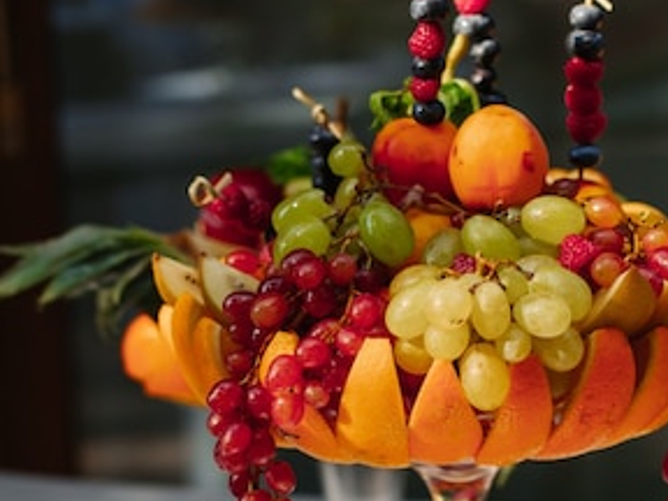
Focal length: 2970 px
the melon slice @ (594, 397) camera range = 1.34 meters
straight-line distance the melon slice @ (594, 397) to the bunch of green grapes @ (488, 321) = 0.07 meters
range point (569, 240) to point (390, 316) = 0.09 meters
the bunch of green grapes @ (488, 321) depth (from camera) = 1.30 meters
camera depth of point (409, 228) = 1.35 meters
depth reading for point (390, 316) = 1.32 meters
